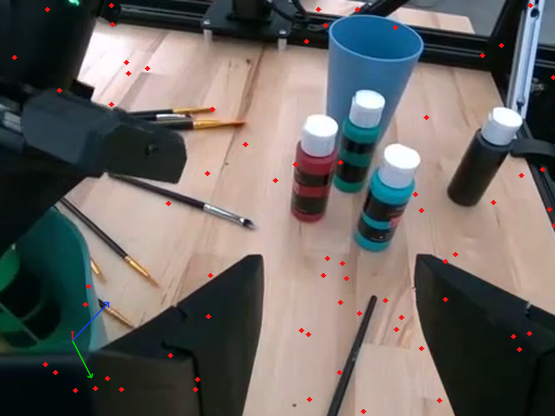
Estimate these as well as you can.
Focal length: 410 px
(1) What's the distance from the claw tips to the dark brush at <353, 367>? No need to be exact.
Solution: 0.20m
